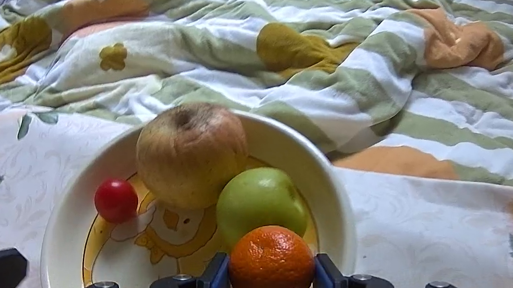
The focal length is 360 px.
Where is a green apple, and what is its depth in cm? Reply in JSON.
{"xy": [260, 197], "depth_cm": 18.6}
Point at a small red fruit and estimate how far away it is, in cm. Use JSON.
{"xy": [117, 201], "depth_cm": 21.7}
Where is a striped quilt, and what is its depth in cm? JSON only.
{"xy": [408, 71], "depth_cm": 56.2}
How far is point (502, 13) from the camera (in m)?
0.71
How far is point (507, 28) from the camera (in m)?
0.62
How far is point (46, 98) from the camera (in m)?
0.61
